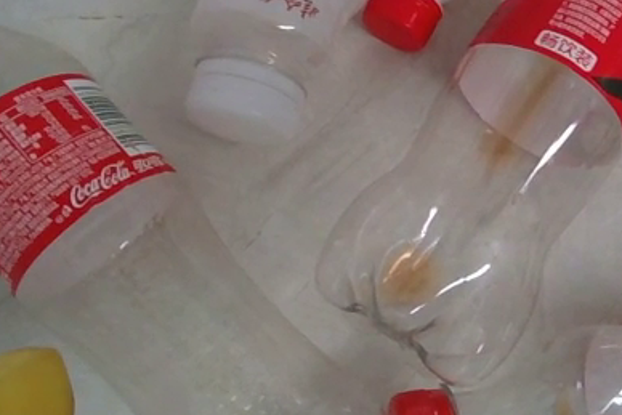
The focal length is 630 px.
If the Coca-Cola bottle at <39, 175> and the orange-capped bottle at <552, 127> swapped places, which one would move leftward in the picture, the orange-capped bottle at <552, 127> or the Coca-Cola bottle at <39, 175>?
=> the orange-capped bottle
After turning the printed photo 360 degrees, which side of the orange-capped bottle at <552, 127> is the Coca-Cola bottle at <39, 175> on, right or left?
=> left
